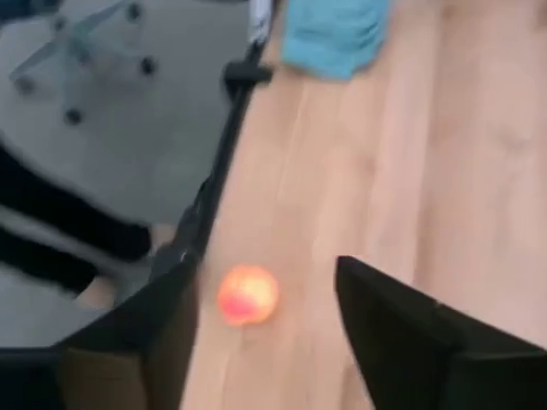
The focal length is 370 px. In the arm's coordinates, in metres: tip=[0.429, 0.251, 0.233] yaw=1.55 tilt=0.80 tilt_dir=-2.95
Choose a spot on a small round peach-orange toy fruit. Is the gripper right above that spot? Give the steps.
Small round peach-orange toy fruit: pixel (247, 293)
Where the gripper would land: (308, 337)
Offset right in the picture ≈ -0.046 m
Offset up in the picture ≈ 0.033 m
Picture right, in the arm's axes = (cos(yaw), sin(yaw)) = (cos(1.55), sin(1.55)) = (0.021, 1.000)
Picture up, in the arm's axes = (-sin(yaw), cos(yaw)) = (-1.000, 0.021)
Move = offset right × picture right + offset up × picture up = -0.046 × (0.021, 1.000) + 0.033 × (-1.000, 0.021) = (-0.034, -0.045) m
Goal = tip + move = (0.429, 0.251) + (-0.034, -0.045) = (0.395, 0.206) m
Length of the move = √((-0.034)² + (-0.045)²) = 0.056 m
Lined up (within 0.02 m)? 0.056 ≥ 0.02, so no
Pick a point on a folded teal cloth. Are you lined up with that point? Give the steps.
Folded teal cloth: pixel (335, 33)
Where the gripper would land: (308, 337)
Offset right in the picture ≈ 0.055 m
Offset up in the picture ≈ 0.328 m
Picture right, in the arm's axes = (cos(yaw), sin(yaw)) = (cos(1.55), sin(1.55)) = (0.021, 1.000)
Picture up, in the arm's axes = (-sin(yaw), cos(yaw)) = (-1.000, 0.021)
Move = offset right × picture right + offset up × picture up = 0.055 × (0.021, 1.000) + 0.328 × (-1.000, 0.021) = (-0.327, 0.062) m
Goal = tip + move = (0.429, 0.251) + (-0.327, 0.062) = (0.102, 0.313) m
Length of the move = √((-0.327)² + 0.062²) = 0.333 m
Lined up (within 0.02 m)? 0.333 ≥ 0.02, so no
